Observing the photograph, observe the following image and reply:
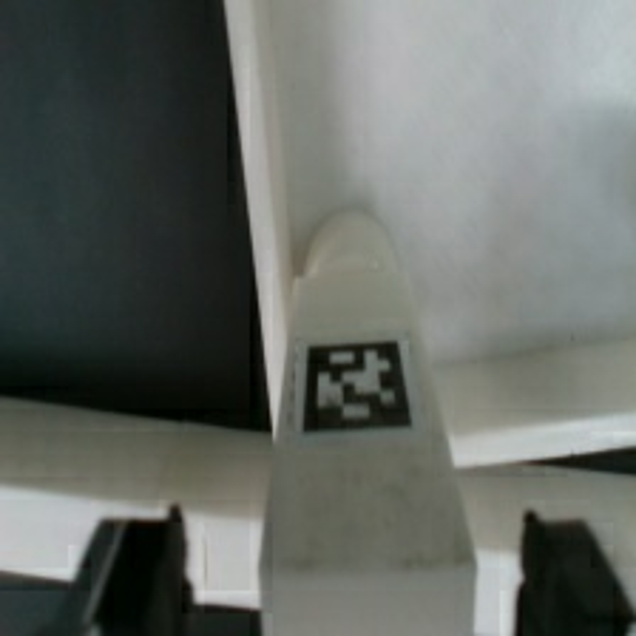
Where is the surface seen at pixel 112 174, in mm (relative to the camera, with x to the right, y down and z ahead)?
(-71, -26, 151)

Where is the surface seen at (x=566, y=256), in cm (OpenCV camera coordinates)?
(8.1, -1.0, 14.9)

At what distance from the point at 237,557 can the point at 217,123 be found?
0.08 metres

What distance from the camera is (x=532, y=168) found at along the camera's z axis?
0.14m

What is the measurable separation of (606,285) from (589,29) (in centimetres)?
4.8

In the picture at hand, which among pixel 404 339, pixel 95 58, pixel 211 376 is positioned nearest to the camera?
pixel 404 339

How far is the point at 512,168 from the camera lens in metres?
0.14

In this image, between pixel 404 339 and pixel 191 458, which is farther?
pixel 191 458

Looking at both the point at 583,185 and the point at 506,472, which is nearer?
the point at 583,185

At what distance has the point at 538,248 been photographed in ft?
0.49

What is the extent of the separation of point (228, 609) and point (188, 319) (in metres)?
0.08

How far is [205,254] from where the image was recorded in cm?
15.6

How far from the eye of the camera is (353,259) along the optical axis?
12.8 cm

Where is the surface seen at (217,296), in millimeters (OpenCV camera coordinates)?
(-38, -3, 159)

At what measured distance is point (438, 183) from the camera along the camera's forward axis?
145 mm

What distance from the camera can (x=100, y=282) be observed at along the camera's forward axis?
0.16m

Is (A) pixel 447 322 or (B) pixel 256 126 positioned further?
(A) pixel 447 322

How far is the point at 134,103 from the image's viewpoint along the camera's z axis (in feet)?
0.48

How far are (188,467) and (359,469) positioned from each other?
102 millimetres

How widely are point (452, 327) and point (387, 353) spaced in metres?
0.07

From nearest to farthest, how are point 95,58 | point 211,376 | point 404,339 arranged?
point 404,339
point 95,58
point 211,376

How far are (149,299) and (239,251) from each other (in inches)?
1.38

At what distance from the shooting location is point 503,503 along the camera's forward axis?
0.529 feet
